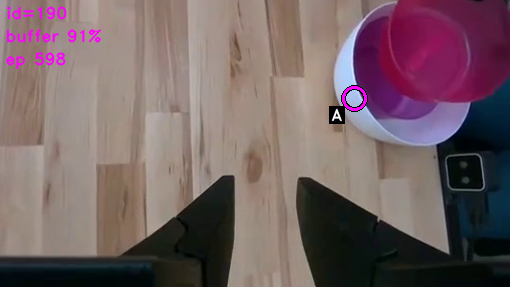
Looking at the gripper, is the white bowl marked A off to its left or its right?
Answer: right
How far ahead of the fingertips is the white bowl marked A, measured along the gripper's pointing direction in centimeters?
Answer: 23.0
